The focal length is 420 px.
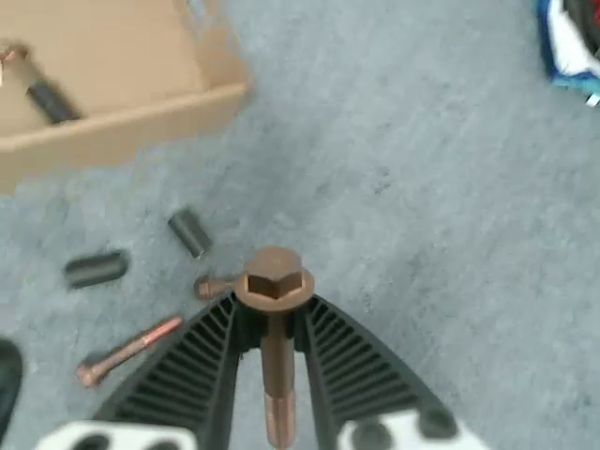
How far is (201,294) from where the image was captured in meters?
0.306

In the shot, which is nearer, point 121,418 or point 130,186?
point 121,418

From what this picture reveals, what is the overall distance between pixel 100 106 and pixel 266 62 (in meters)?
0.145

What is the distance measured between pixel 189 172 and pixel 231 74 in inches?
3.17

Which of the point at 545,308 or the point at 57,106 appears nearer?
the point at 57,106

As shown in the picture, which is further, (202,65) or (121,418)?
(202,65)

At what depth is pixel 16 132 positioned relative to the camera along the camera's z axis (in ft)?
0.954

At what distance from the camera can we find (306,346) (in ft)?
0.338

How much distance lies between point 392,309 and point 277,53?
0.252 metres

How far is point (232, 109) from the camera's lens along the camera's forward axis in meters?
0.313

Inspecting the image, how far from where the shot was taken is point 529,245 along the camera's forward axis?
45.7 cm

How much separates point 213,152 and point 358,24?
207 mm

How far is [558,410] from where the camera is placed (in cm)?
43.3

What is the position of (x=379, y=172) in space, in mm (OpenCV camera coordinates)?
(76, -50, 401)

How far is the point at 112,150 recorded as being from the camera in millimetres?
296

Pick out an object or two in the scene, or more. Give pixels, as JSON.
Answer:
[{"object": "held bolt", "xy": [277, 385]}]

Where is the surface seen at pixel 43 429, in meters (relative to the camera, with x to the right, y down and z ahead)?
(-0.162, 0.130, 0.268)

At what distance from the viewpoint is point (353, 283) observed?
0.370m
